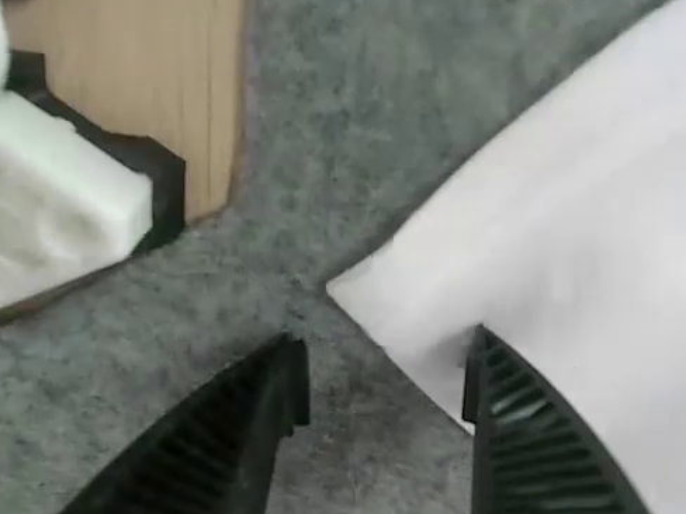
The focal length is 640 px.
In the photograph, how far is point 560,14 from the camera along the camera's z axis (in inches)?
4.06

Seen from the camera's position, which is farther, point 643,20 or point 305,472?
point 305,472

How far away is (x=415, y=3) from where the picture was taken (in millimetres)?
103

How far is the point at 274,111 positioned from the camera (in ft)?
0.358

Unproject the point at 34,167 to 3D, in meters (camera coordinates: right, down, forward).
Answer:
(-0.046, -0.013, 0.096)

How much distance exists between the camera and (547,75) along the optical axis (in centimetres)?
10.7

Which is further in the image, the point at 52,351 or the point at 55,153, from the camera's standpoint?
the point at 52,351

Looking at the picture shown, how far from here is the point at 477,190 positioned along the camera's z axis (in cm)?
11.5

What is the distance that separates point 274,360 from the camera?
0.119 m

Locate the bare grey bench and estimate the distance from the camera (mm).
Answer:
[322, 110], 109 mm

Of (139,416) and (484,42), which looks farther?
(139,416)

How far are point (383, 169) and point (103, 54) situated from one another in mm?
50

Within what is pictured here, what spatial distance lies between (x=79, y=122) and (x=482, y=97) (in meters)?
0.068

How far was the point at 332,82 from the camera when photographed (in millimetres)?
107

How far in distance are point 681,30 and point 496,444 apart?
72 mm

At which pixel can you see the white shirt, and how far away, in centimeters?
[630, 194], 11.6 centimeters

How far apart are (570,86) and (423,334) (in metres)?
0.053

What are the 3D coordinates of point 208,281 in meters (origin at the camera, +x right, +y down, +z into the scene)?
(-0.026, 0.005, 0.122)

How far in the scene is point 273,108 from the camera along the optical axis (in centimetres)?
10.9
